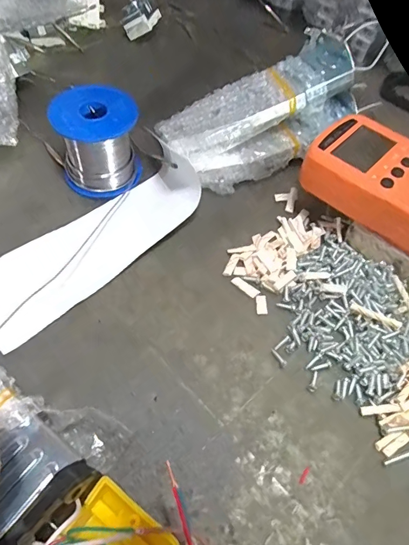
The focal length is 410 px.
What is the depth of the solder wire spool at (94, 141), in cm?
32.1
